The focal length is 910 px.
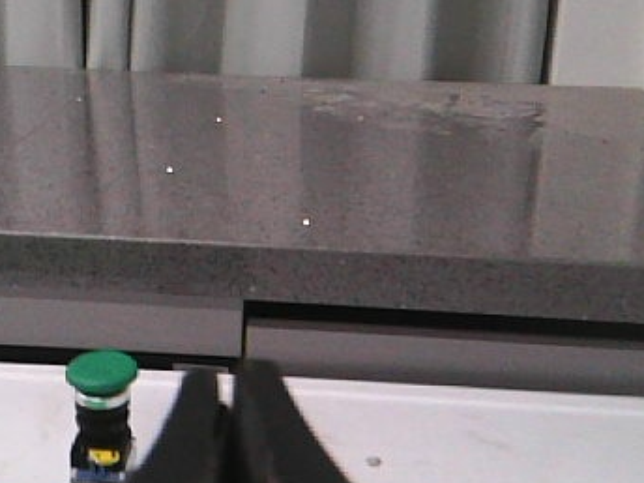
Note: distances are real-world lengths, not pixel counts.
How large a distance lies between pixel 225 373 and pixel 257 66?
66.8 centimetres

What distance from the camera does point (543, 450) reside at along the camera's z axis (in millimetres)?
569

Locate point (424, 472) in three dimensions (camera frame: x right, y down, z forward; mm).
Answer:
(57, 131, 540)

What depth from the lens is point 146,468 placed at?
0.290ft

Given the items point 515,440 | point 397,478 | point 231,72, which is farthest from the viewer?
point 231,72

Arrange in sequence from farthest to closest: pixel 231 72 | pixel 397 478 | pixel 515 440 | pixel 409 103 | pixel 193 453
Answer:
pixel 231 72 > pixel 409 103 > pixel 515 440 > pixel 397 478 > pixel 193 453

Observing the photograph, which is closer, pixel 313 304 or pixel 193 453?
pixel 193 453

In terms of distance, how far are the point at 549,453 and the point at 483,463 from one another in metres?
0.04

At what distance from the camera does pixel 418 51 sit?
3.889 feet

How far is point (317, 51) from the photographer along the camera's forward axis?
1200 millimetres

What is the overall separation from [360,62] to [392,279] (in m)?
0.67

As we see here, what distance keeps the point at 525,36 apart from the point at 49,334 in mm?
785

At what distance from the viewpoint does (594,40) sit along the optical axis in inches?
46.11

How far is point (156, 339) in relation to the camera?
2.063 feet

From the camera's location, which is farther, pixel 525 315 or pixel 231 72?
pixel 231 72

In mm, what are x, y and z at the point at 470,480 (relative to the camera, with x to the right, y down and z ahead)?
(82, 133, 537)

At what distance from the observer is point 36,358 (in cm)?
63.8

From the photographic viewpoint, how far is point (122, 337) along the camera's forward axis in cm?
62.8

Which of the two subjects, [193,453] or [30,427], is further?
[30,427]

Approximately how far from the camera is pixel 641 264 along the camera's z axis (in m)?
0.60

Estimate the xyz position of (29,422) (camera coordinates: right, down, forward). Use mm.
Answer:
(-182, 112, 563)

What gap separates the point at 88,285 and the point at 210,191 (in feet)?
0.43

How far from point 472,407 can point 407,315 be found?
72mm
